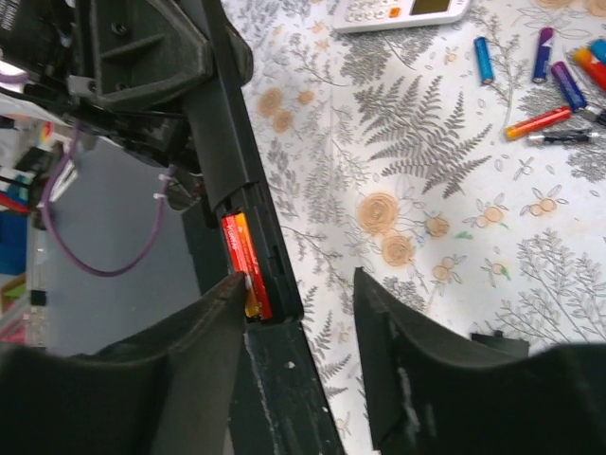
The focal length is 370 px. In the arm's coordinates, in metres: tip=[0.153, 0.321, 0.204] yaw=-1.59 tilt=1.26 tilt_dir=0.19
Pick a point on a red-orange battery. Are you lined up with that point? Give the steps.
Red-orange battery: at (561, 114)
Going straight down, the gripper lands at: (299, 279)
Gap right in the image ≈ 0.114 m
Gap up in the image ≈ 0.140 m
Image right, in the arm's axes = (cos(yaw), sin(yaw)) = (cos(-1.59), sin(-1.59)) = (-0.019, -1.000)
Image up, in the arm's axes = (-sin(yaw), cos(yaw)) = (1.000, -0.019)
Move = gap right × image right + gap up × image up = 0.114 × (-0.019, -1.000) + 0.140 × (1.000, -0.019) = (0.138, -0.117) m
New position = tip + move = (0.153, 0.321) + (0.138, -0.117) = (0.291, 0.204) m
Distance to move = √(0.138² + (-0.117)²) = 0.181 m
Lined up (within 0.02 m)? 0.181 ≥ 0.02, so no
